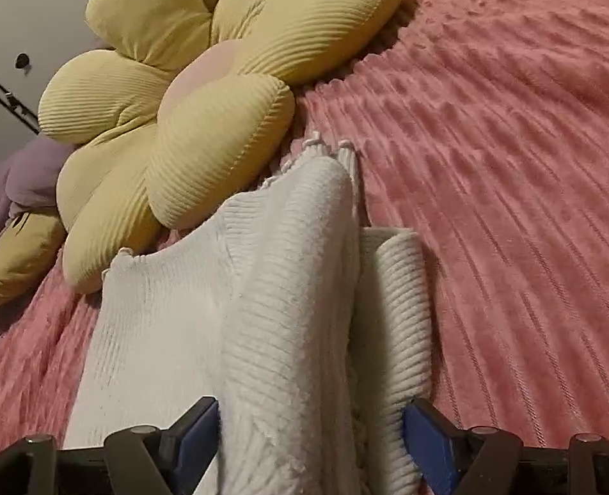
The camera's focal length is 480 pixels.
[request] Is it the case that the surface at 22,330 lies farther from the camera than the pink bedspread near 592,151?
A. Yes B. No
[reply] A.
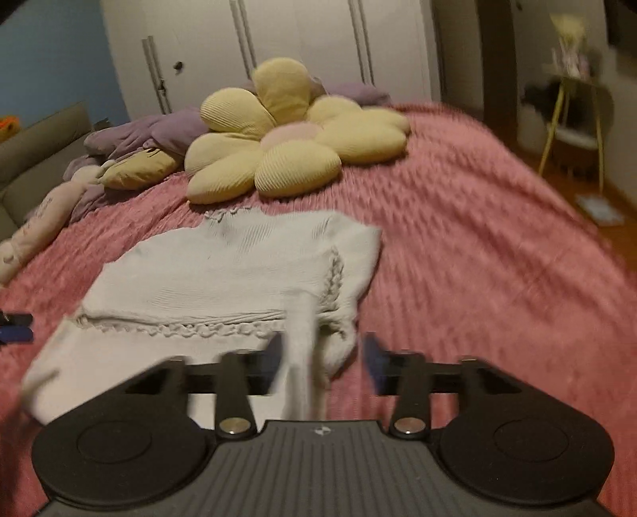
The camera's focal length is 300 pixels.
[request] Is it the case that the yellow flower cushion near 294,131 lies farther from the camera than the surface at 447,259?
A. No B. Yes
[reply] B.
